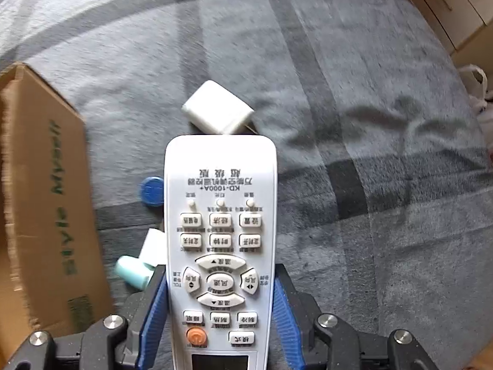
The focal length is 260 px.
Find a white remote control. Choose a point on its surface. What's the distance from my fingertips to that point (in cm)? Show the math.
Where the fingertips would meet: pixel (223, 275), depth ≈ 12.9 cm
White remote control: pixel (219, 179), depth ≈ 10.4 cm
Ahead = object depth − fingertip depth = 10.4 − 12.9 = -2.5 cm
Right of the fingertips ≈ -0.2 cm
Down from the fingertips ≈ -4.6 cm
Distance = √(ahead² + right² + down²) = √((-2.5)² + (-0.2)² + (-4.6)²) = 5.2 cm
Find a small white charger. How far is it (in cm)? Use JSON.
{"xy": [215, 110], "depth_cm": 21.9}
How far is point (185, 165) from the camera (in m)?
0.105
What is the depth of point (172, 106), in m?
0.243
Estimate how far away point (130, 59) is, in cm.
25.2
